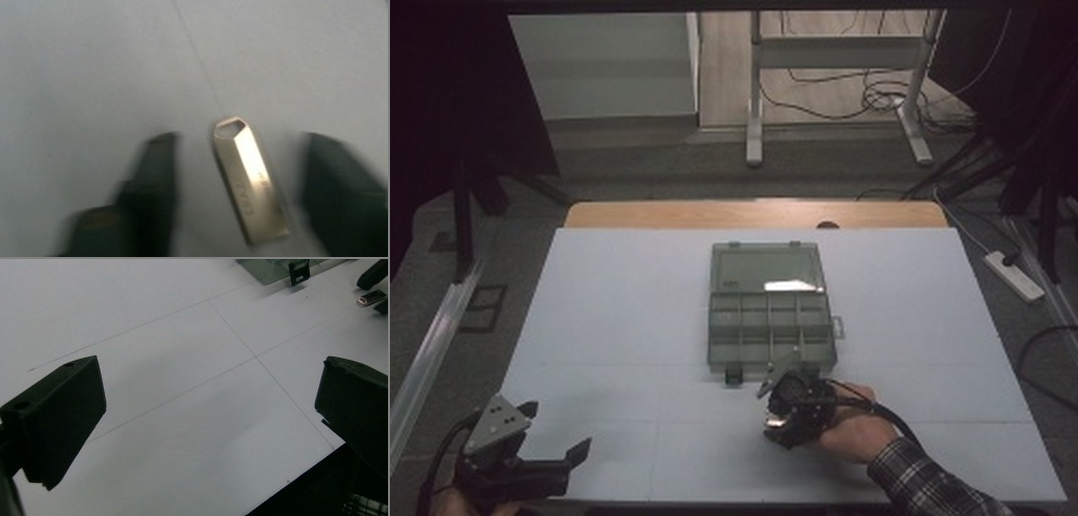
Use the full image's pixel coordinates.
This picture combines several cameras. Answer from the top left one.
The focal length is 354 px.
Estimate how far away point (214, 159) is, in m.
0.111
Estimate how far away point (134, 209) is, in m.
0.071
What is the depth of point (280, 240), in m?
0.108
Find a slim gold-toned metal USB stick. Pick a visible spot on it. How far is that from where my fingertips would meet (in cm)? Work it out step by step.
Where the fingertips would meet: at (236, 165), depth ~ 11.2 cm
Slim gold-toned metal USB stick: at (252, 178), depth ~ 10.8 cm
Ahead = object depth - fingertip depth = 10.8 - 11.2 = -0.4 cm
Right of the fingertips ~ 0.5 cm
Down from the fingertips ~ 0.4 cm
Total distance = sqrt(ahead**2 + right**2 + down**2) = sqrt((-0.4)**2 + 0.5**2 + 0.4**2) = 0.8 cm
